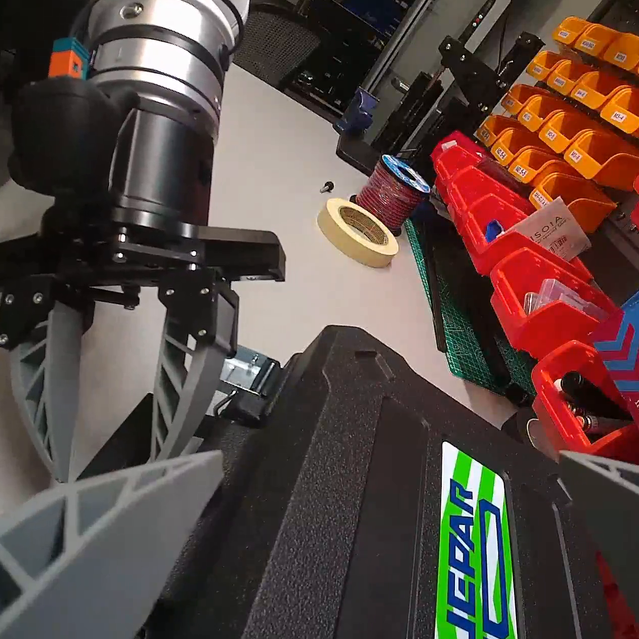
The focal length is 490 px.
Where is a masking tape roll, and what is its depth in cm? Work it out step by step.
Position in the image: (352, 228)
Opposite edges: (321, 209), (393, 257)
Size in the image = sqrt((393 - 321)**2 + (257 - 209)**2) = 87 px
Physical size ~ 11.1 cm
Distance = focal length * physical size / size in the image = 490 * 11.1 / 87 = 62.5 cm
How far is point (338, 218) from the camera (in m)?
0.626
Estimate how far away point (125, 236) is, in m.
0.198
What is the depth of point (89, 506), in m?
0.078
